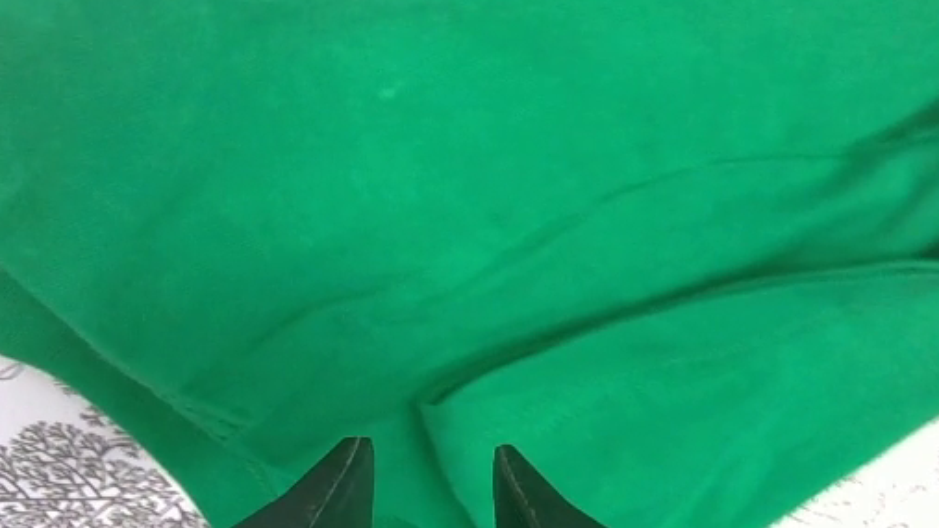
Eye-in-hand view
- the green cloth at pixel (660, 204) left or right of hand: right
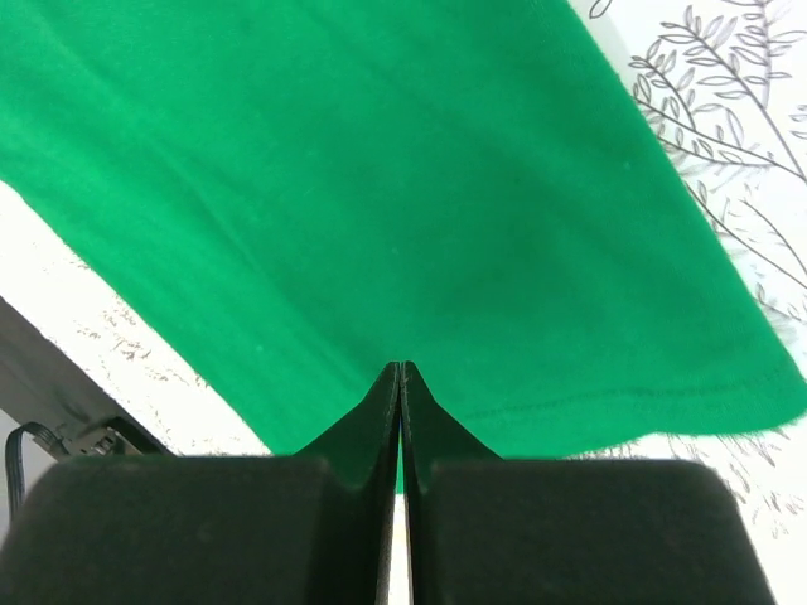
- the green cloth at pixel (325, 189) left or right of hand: left
